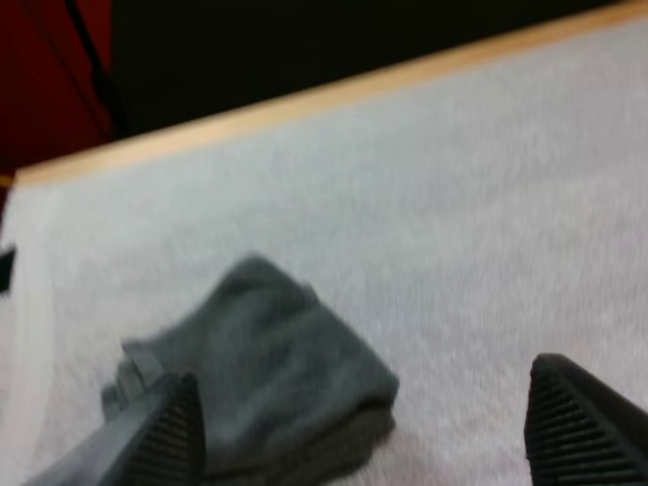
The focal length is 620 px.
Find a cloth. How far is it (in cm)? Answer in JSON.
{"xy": [281, 372], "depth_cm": 37.2}
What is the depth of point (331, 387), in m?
0.354
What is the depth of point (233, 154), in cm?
67.3
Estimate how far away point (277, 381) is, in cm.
36.4
